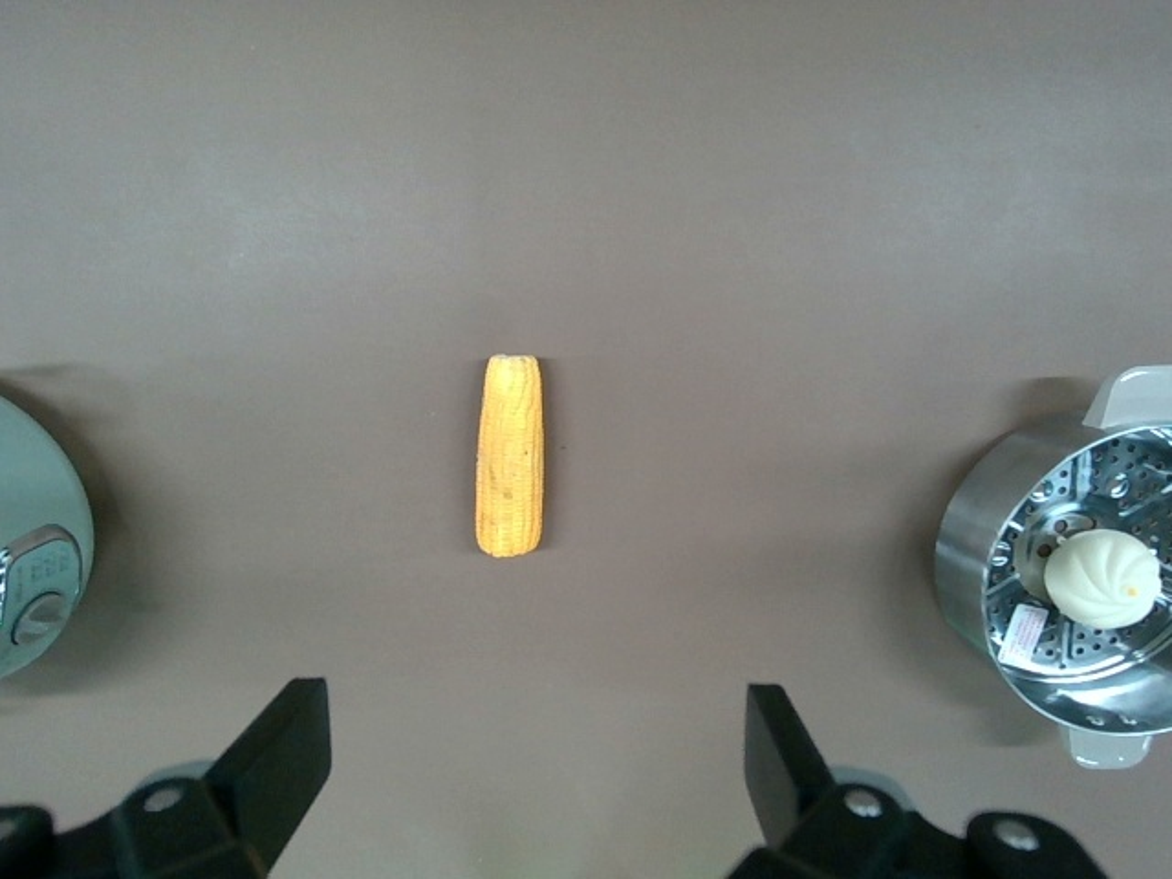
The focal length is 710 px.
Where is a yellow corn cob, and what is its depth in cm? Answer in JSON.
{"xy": [510, 453], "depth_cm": 52.0}
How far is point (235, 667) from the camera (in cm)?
60.2
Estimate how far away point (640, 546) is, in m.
0.581
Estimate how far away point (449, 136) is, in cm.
52.0
